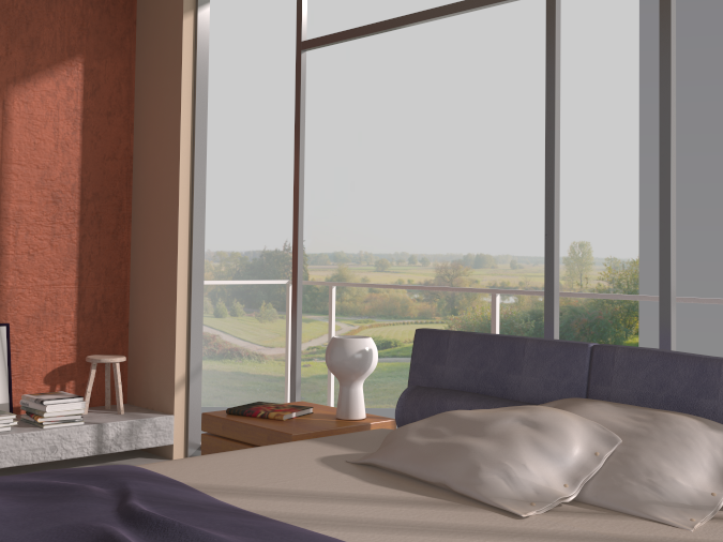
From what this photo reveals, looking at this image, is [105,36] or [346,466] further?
[105,36]

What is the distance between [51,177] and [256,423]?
108 inches

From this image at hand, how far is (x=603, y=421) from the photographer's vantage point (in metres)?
2.87

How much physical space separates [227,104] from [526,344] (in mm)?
19969

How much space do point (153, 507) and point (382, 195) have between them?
20.6 m

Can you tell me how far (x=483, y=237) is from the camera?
23.0m

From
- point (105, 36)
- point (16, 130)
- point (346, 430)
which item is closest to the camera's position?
point (346, 430)

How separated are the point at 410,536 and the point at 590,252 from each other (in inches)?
847

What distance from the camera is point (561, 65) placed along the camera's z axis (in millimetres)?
23017

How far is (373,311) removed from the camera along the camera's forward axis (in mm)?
22853

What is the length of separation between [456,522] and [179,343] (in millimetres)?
3628

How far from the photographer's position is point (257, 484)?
112 inches

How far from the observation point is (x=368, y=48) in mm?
22762

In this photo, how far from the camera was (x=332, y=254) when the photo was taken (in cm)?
2278

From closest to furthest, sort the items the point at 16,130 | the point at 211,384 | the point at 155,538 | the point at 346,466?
the point at 155,538
the point at 346,466
the point at 16,130
the point at 211,384

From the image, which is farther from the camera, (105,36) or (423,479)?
(105,36)

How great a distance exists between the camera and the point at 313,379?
2279cm

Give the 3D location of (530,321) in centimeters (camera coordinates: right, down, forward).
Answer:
(409, 122, 2306)

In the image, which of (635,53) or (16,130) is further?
(635,53)

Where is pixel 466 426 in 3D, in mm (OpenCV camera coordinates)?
(321, 474, 2935)

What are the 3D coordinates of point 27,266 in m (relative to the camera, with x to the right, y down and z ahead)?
(-2.03, -0.03, 5.76)

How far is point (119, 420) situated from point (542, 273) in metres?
18.4

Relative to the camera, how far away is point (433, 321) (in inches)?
903
